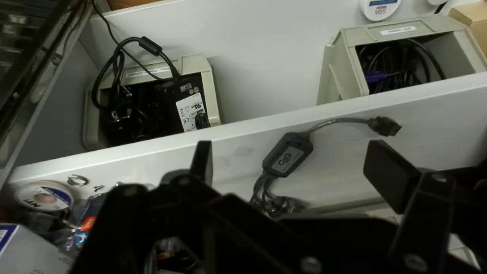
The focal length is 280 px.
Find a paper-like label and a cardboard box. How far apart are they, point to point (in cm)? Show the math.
Paper-like label: at (190, 105), depth ≈ 49.3 cm
Cardboard box: at (469, 13), depth ≈ 48.5 cm
Gap in the image plane ≈ 51.1 cm
Depth gap = 49.3 - 48.5 = 0.8 cm
Total distance = √(gap in the image plane² + depth gap²) = √(51.1² + 0.8²) = 51.1 cm
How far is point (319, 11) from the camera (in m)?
0.52
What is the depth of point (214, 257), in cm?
10.0
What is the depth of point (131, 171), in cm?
28.9
